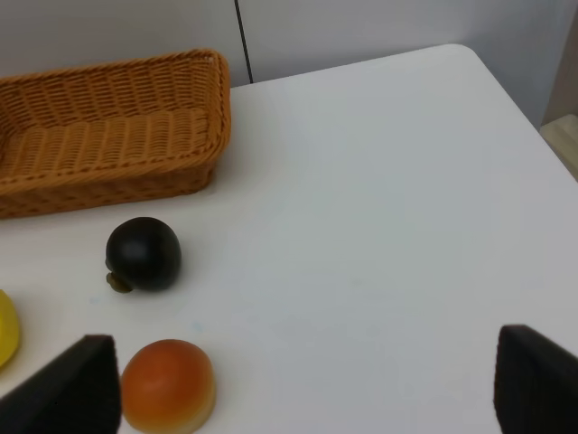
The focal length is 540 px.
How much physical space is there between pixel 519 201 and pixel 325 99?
0.787ft

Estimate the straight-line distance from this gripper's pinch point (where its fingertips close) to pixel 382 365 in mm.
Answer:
294

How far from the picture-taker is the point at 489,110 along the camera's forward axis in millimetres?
568

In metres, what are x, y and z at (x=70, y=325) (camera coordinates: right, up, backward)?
(-0.179, -0.087, -0.454)

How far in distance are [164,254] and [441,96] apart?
1.133 feet

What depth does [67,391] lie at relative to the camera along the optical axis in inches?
3.72

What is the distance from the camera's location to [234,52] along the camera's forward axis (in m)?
0.638

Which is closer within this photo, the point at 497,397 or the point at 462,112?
the point at 497,397

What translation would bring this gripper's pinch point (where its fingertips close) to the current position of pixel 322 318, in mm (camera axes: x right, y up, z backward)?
(23, -46, -309)

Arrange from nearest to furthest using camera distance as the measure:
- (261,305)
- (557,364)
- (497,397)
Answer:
(557,364), (497,397), (261,305)

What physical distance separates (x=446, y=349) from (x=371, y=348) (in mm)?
54

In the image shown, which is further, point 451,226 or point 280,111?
point 280,111

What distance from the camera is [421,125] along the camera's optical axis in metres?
0.566

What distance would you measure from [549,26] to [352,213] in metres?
0.369

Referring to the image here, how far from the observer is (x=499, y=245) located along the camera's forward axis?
1.491 ft

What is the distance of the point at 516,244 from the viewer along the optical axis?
45.3 cm

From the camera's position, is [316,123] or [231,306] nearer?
[231,306]

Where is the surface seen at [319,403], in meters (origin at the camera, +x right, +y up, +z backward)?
(0.023, -0.128, -0.384)

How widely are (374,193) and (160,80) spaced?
0.271 meters

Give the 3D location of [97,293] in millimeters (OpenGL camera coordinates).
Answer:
(-163, -63, -473)

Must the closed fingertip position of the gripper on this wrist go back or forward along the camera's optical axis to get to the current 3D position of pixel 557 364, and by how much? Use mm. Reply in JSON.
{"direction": "back", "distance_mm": 22}

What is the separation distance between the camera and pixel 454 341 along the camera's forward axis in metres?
0.403

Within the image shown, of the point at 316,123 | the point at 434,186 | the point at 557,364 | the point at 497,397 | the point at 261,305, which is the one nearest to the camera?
the point at 557,364

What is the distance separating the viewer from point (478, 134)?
547 millimetres

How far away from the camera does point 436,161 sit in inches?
20.80

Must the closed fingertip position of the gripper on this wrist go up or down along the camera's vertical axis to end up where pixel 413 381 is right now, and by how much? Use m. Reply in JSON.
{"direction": "down", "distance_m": 0.082}

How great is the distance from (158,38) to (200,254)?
0.277m
